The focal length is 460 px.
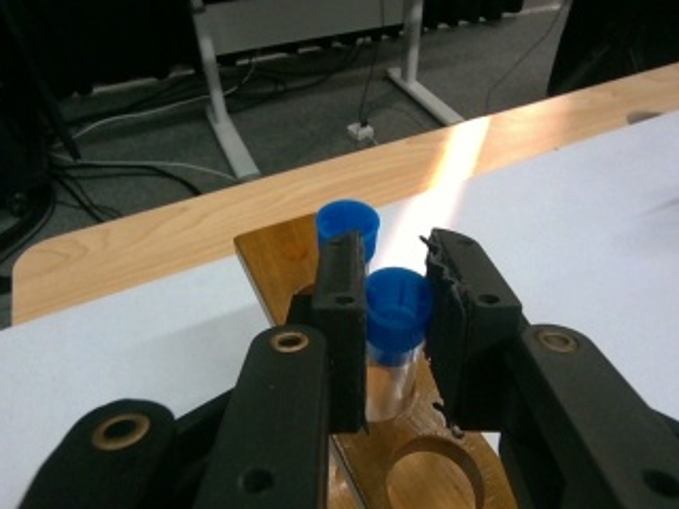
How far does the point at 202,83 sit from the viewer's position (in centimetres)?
187.1

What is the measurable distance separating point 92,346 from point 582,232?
11.73 inches

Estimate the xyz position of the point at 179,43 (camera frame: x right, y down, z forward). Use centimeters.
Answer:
(-64.3, -84.9, 186.5)

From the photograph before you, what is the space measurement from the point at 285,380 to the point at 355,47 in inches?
90.37

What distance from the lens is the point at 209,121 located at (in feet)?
5.512

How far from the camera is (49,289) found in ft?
0.974

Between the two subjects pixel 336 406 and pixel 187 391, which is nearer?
pixel 336 406

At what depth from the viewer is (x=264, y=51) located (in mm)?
2036

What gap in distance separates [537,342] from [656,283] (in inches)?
9.77

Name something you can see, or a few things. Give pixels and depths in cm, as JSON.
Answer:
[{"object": "wooden rack", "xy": [274, 259], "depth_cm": 16.2}, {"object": "blue-capped tube", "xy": [395, 319], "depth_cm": 8.8}]

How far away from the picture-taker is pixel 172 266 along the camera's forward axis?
0.310m

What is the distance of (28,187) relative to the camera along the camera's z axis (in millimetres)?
1254

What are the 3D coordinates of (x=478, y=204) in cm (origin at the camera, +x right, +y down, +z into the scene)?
(9.7, -3.5, 31.8)

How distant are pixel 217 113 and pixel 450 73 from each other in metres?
1.005

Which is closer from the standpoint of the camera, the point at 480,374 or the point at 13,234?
the point at 480,374

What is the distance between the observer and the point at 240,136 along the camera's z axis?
1.607 metres

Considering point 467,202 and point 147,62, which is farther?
point 147,62

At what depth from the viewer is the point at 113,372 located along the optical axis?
0.229 m
